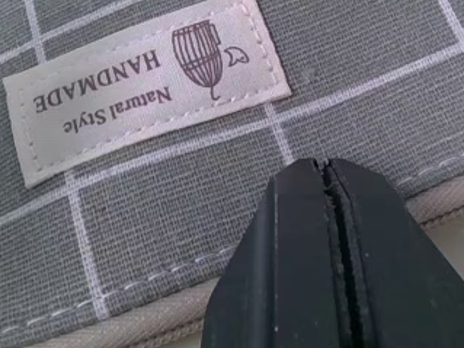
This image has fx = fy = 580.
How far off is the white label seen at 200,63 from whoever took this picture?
0.111m

